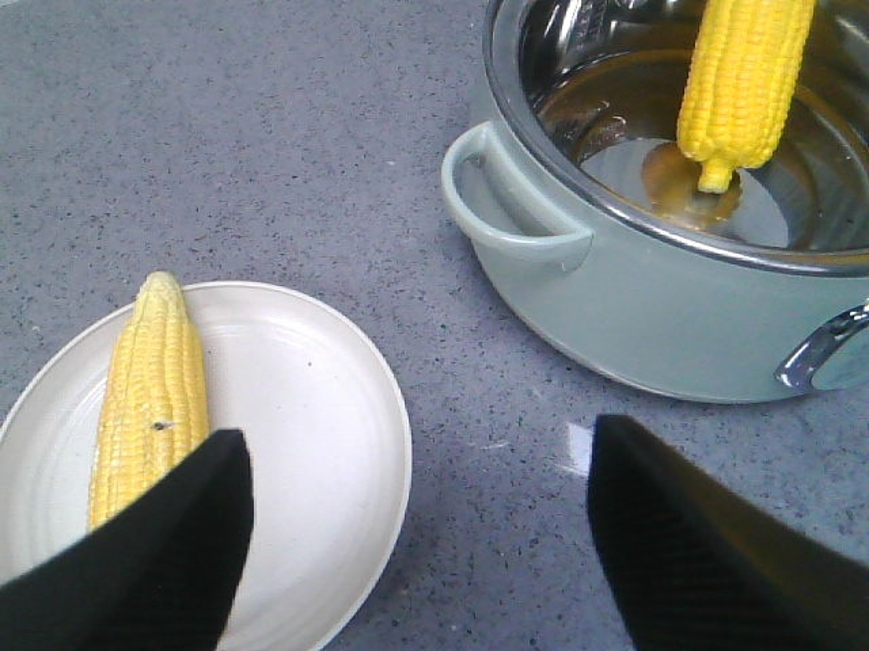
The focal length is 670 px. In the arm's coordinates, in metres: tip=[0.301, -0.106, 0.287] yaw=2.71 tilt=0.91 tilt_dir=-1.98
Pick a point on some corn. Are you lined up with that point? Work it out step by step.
Corn: pixel (747, 60)
Spot straight below the gripper: (416, 607)
Error right in the picture ≈ 0.145 m
Error up in the picture ≈ 0.209 m
Picture right, in the arm's axes = (cos(yaw), sin(yaw)) = (cos(2.71), sin(2.71)) = (-0.908, 0.418)
Picture up, in the arm's axes = (-sin(yaw), cos(yaw)) = (-0.418, -0.908)
Move = error right * picture right + error up * picture up = 0.145 * (-0.908, 0.418) + 0.209 * (-0.418, -0.908) = (-0.219, -0.129) m
Goal = tip + move = (0.301, -0.106) + (-0.219, -0.129) = (0.082, -0.235) m
Length of the move = sqrt((-0.219)^2 + (-0.129)^2) = 0.254 m
Lined up (within 0.02 m)? 0.254 >= 0.02, so no
